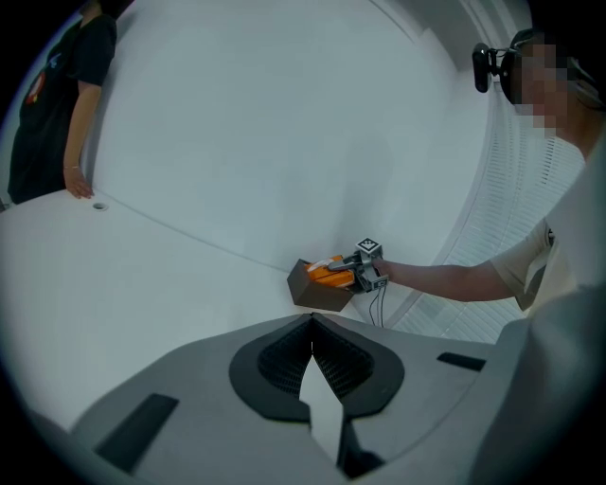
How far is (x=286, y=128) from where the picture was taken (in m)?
0.383

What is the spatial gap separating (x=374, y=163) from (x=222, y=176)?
22.93 inches

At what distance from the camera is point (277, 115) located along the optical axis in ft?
1.155

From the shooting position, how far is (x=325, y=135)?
0.427m

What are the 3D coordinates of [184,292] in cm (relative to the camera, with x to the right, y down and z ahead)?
(-31.5, 12.5, 28.7)

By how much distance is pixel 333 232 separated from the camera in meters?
0.614

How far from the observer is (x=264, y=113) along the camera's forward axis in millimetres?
338

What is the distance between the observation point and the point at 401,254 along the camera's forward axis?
63.3 cm

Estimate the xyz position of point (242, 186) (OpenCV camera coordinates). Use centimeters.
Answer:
(-21.0, -18.5, 42.1)

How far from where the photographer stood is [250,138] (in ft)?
1.204

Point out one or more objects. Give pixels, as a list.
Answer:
- container [308,290]

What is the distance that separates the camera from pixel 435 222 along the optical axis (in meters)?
0.566

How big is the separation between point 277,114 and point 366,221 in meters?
0.558

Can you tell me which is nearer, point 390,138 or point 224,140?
point 224,140

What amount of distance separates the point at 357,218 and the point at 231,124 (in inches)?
23.35

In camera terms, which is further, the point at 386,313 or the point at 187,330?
the point at 386,313

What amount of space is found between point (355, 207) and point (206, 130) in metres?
0.617
